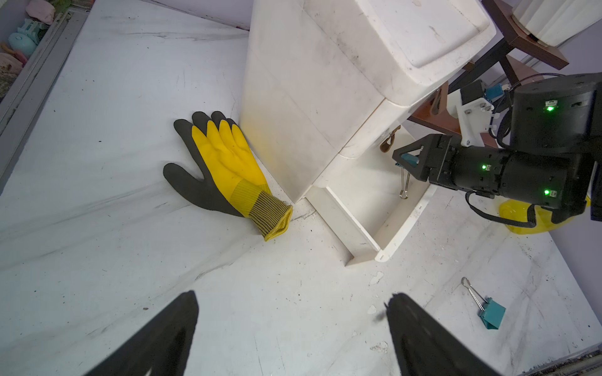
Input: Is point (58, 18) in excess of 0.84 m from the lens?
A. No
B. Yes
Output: A
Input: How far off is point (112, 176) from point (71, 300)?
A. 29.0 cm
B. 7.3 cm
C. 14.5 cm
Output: C
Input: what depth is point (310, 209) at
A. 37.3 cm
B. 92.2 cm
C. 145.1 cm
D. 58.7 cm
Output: A
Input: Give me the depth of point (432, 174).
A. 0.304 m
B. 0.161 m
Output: A
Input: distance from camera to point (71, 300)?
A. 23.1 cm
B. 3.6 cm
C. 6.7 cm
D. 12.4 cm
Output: A
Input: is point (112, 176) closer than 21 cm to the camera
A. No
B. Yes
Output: A
